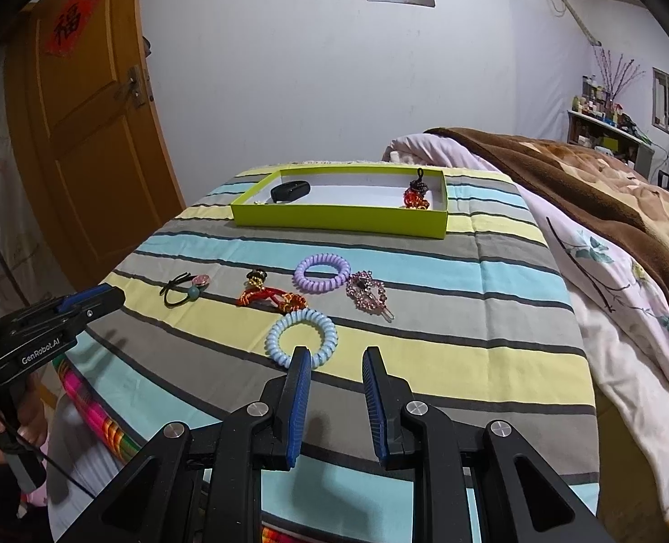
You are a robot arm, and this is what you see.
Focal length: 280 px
1. Tell which is farther away: the spot at [504, 328] or the spot at [264, 247]. Reply in plain English.
Comparing the spot at [504, 328] with the spot at [264, 247], the object at greater depth is the spot at [264, 247].
2. Give me the range from the camera to the spot at [468, 87]. Use centimetres. Reply in plain English.
The spot at [468, 87] lies at roughly 121.3 cm from the camera.
3. Tell me whether the spot at [451, 76] is closer to the camera than the spot at [270, 51].
No
